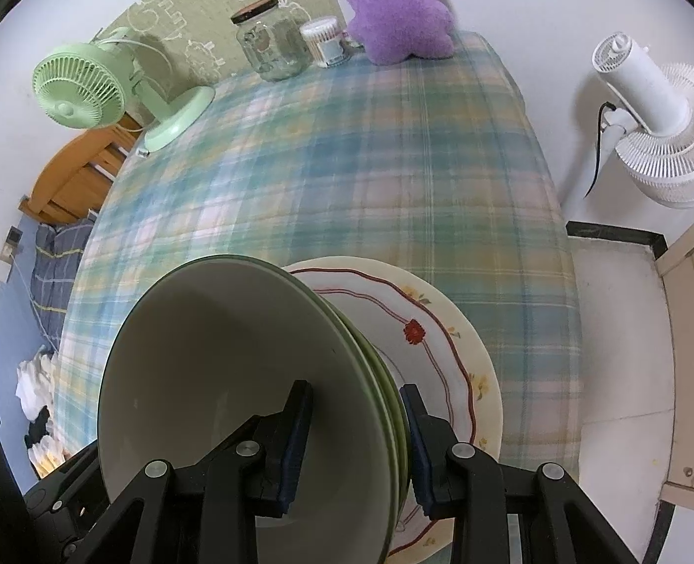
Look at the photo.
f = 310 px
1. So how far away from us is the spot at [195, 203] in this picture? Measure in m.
0.336 meters.
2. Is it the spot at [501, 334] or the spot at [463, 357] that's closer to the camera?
The spot at [463, 357].
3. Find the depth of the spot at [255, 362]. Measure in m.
0.123 meters.
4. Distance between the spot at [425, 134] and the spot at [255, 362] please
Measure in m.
0.262 meters.
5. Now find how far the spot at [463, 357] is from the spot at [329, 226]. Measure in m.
0.161 meters.
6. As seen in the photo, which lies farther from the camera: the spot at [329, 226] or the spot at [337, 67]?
The spot at [337, 67].
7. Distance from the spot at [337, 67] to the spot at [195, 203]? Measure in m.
0.283 meters.
